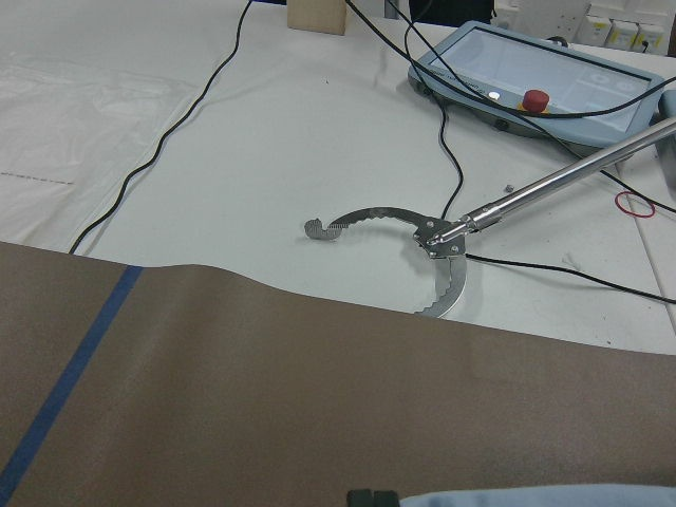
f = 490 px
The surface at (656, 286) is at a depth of 17.9 inches.
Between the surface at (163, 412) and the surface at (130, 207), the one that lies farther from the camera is the surface at (130, 207).
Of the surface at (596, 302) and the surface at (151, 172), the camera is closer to the surface at (596, 302).
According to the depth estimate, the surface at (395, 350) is 10.5 inches from the camera.
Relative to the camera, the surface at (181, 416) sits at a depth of 9.2 inches.
